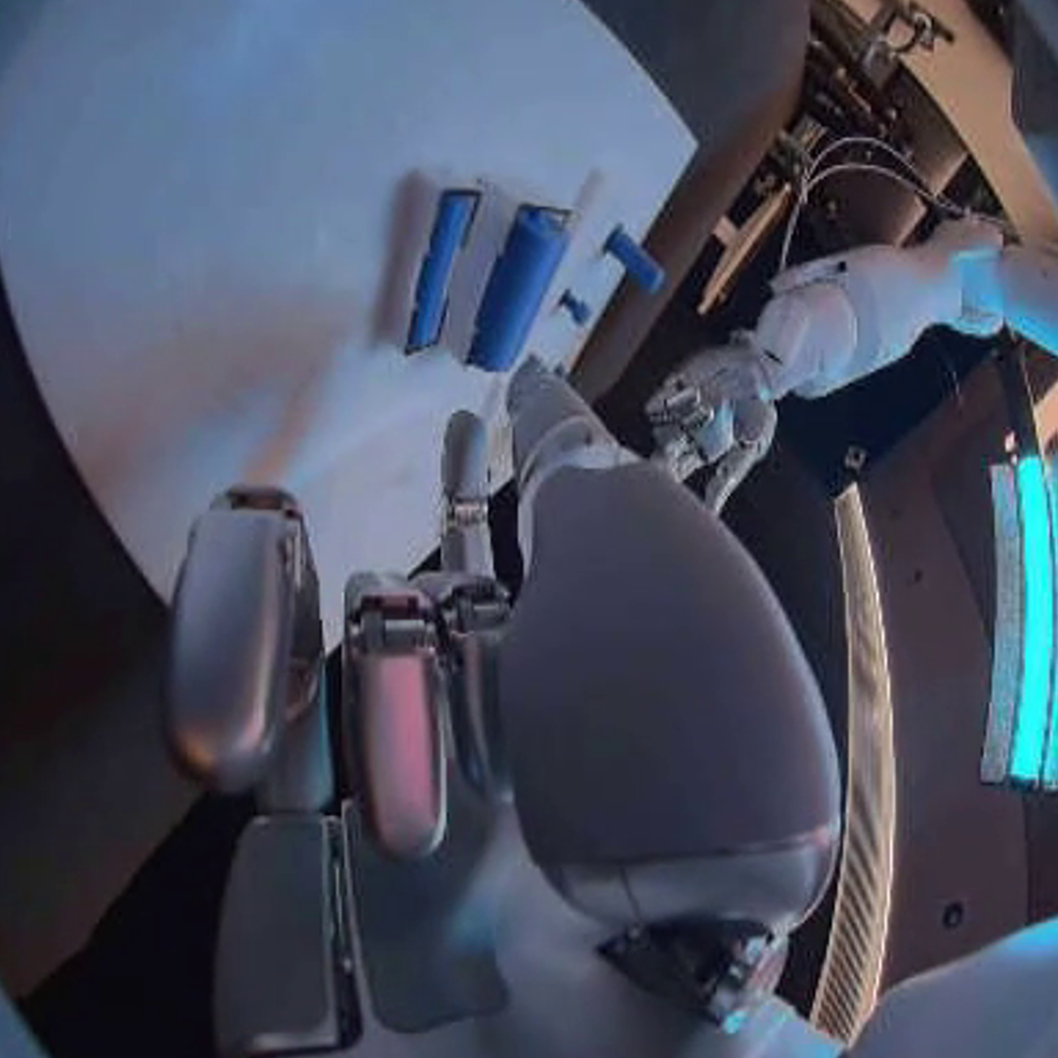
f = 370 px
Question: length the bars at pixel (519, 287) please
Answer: 6.5 cm

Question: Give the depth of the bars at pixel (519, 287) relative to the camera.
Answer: 14.1 cm

